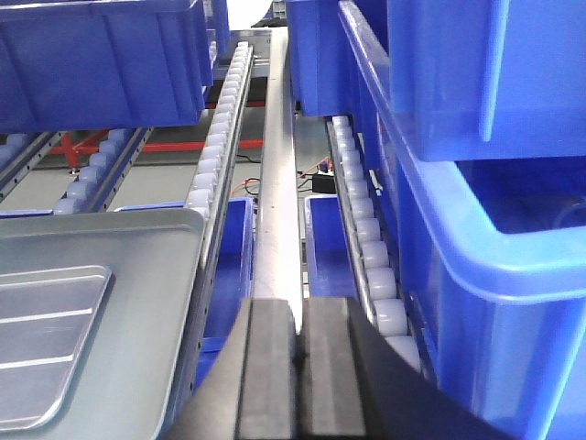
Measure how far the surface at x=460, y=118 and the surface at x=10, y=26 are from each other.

0.572 m or so.

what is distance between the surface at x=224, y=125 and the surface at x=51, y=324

The distance is about 0.372 m.

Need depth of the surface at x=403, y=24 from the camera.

Roughly 0.259 m.

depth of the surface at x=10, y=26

About 0.561 m from the camera.

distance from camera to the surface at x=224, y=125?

0.648 m, roughly.

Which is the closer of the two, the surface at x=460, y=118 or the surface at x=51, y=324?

That would be the surface at x=460, y=118.

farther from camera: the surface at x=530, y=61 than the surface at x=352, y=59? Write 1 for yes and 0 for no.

0

